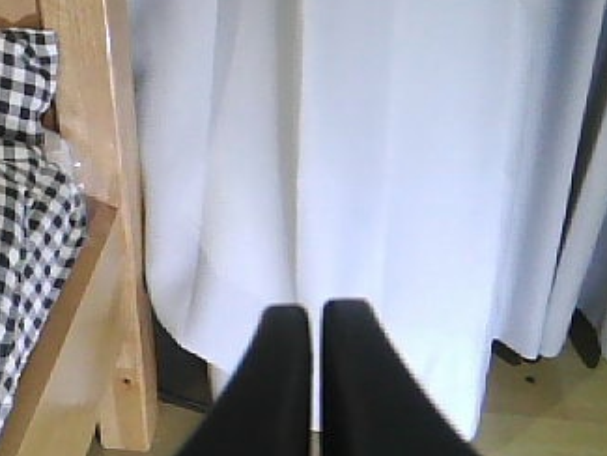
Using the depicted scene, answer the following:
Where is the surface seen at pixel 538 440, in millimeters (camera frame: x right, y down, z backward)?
(314, 280, -1272)

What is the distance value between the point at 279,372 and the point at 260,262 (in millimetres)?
936

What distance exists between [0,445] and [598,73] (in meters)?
0.747

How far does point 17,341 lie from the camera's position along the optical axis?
0.742 m

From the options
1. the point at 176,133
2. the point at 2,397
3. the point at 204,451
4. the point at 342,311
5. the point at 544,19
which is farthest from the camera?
the point at 176,133

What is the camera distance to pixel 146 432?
3.941 feet

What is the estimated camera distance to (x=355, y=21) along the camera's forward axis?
2.909 ft

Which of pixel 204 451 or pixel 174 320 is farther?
pixel 174 320

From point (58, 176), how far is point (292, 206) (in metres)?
0.250

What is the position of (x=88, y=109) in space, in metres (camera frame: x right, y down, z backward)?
(-0.206, -0.114, -0.887)

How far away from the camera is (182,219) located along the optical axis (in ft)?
3.368

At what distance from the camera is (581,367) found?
1.372 meters

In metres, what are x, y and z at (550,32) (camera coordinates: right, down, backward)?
(0.267, -0.210, -0.983)

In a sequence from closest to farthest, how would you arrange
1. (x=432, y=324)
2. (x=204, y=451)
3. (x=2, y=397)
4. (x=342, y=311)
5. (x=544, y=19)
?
(x=204, y=451), (x=342, y=311), (x=2, y=397), (x=544, y=19), (x=432, y=324)

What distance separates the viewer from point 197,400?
50.38 inches

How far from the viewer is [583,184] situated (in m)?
1.132

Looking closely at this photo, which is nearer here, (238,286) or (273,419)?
(273,419)

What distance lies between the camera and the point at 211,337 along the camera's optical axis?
3.462ft

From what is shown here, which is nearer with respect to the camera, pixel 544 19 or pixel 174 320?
pixel 544 19

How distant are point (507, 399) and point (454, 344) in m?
0.265

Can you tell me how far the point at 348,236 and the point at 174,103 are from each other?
0.236 meters

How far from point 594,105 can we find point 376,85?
0.312 meters

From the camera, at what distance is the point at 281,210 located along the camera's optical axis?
1.003 m
